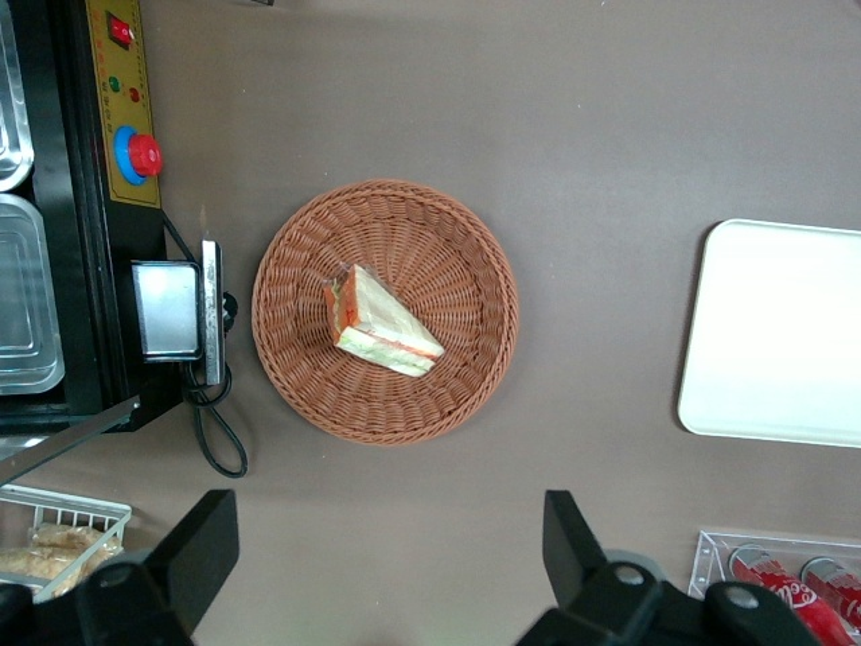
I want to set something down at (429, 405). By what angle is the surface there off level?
48 degrees
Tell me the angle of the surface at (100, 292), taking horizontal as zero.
42 degrees
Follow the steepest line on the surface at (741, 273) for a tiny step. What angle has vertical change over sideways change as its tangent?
0 degrees
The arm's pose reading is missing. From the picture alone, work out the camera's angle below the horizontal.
82 degrees
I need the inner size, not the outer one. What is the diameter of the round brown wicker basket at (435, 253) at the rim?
27.4 cm
